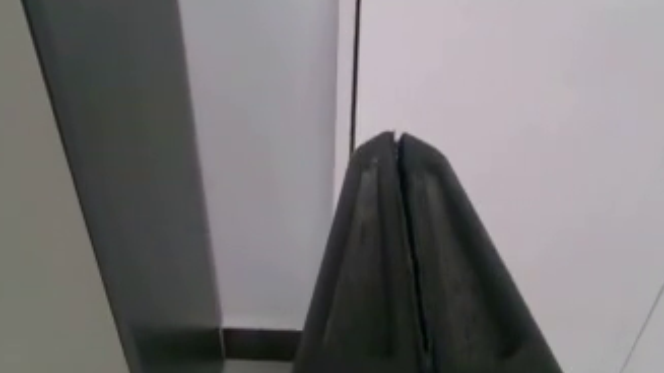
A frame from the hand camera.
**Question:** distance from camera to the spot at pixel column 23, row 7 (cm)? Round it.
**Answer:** 39 cm

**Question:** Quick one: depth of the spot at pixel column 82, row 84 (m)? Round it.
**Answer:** 0.45 m

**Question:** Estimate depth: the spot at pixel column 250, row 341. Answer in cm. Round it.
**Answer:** 103 cm

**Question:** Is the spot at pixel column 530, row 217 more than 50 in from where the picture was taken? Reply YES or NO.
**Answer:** NO

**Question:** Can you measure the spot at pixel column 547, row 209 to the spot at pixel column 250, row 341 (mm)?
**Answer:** 650 mm

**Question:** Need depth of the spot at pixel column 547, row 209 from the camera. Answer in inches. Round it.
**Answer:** 19 in

